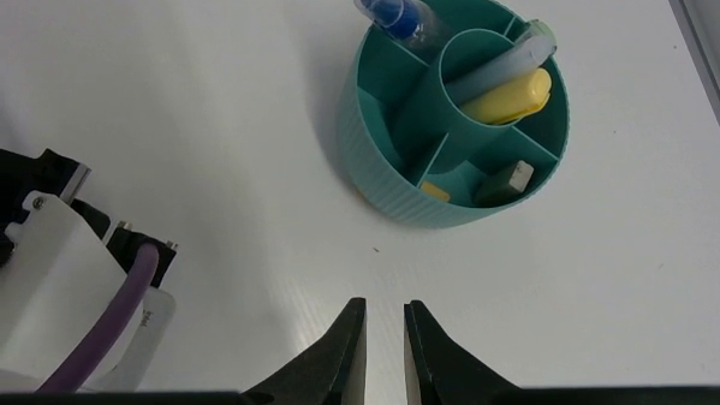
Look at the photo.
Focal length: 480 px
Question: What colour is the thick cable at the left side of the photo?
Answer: Purple

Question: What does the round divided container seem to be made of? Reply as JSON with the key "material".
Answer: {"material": "plastic"}

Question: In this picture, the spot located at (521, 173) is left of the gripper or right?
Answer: right

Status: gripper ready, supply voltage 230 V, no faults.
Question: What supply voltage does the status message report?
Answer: The reported supply voltage is 230 V.

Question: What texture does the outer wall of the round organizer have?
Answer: Vertical ridges

